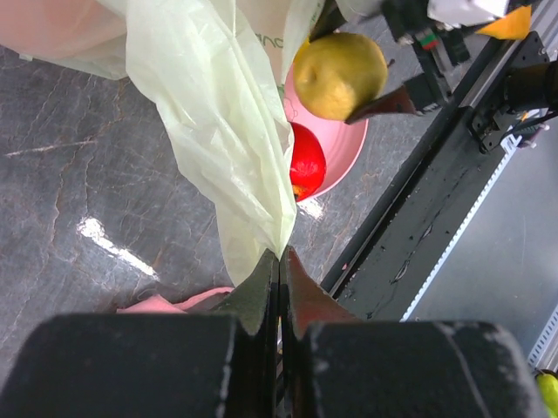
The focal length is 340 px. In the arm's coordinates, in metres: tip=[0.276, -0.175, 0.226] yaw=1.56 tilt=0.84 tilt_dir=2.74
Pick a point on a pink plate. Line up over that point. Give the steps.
Pink plate: at (342, 139)
Where the gripper would land: (199, 205)
Gap right in the image ≈ 0.164 m
Gap up in the image ≈ 0.071 m
Image right, in the arm's axes = (cos(yaw), sin(yaw)) = (cos(1.56), sin(1.56)) = (0.011, 1.000)
Image up, in the arm's axes = (-sin(yaw), cos(yaw)) = (-1.000, 0.011)
Move = gap right · image right + gap up · image up = 0.164 · (0.011, 1.000) + 0.071 · (-1.000, 0.011) = (-0.069, 0.165) m
Target = tip + move = (0.276, -0.175) + (-0.069, 0.165) = (0.207, -0.010) m
Length of the move = √((-0.069)² + 0.165²) = 0.179 m
Lined up before the move (within 0.02 m)? 0.179 ≥ 0.02, so no
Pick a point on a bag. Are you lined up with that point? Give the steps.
Bag: at (212, 60)
Where the gripper would land: (199, 205)
Gap right in the image ≈ -0.025 m (as if seen from straight overhead; perspective puts the point's pixel right of the landing spot)
Gap up in the image ≈ 0.082 m
Image right, in the arm's axes = (cos(yaw), sin(yaw)) = (cos(1.56), sin(1.56)) = (0.011, 1.000)
Image up, in the arm's axes = (-sin(yaw), cos(yaw)) = (-1.000, 0.011)
Move = gap right · image right + gap up · image up = -0.025 · (0.011, 1.000) + 0.082 · (-1.000, 0.011) = (-0.082, -0.024) m
Target = tip + move = (0.276, -0.175) + (-0.082, -0.024) = (0.194, -0.199) m
Length of the move = √((-0.082)² + (-0.024)²) = 0.085 m
Lined up (within 0.02 m)? 0.085 ≥ 0.02, so no
